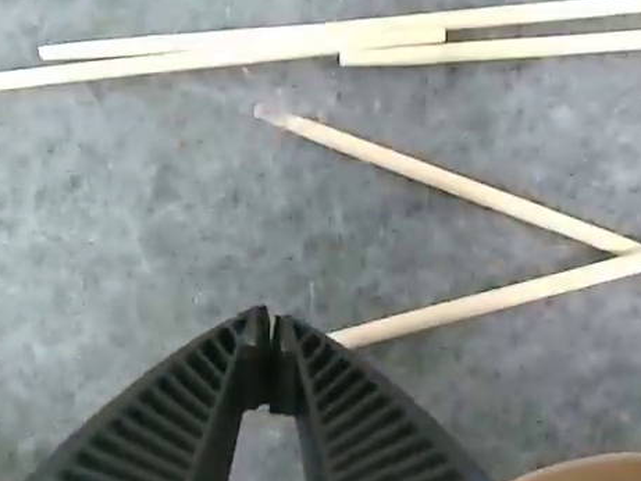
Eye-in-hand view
> For this image, determine the depth of point (572, 291).
around 7.0 in
> What's the range from the camera to point (61, 31)?
around 8.1 in
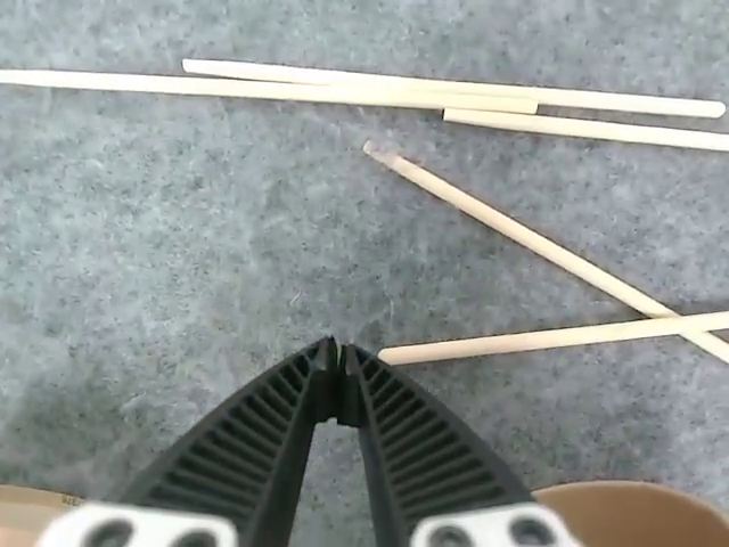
> For this image, determine the depth of point (691, 37).
around 7.7 in
> What's the range from the camera to point (244, 275)?
around 6.9 in
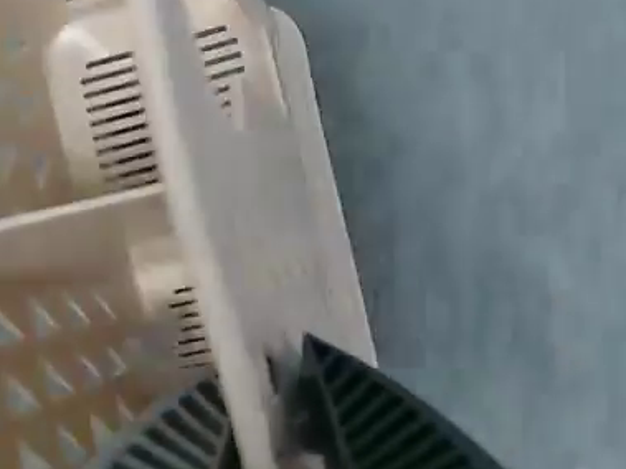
> For this image, determine the depth of point (590, 94).
around 11.0 in
> What's the range from the camera to point (450, 22)?
around 10.9 in
